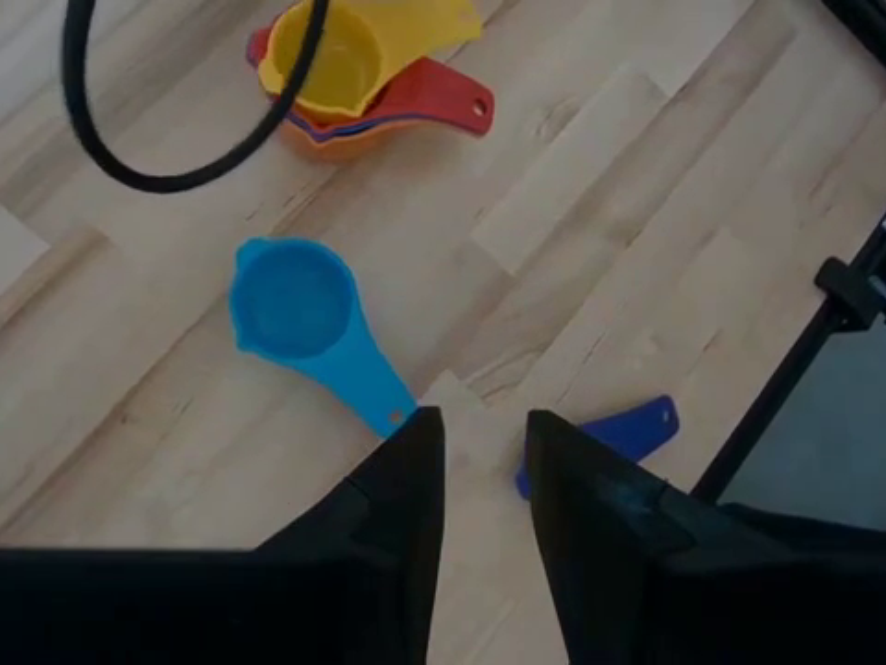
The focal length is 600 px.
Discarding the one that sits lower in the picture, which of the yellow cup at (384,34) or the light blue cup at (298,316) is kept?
the yellow cup
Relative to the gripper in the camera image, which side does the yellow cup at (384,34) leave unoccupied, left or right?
right
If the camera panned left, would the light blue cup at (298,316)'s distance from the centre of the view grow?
no
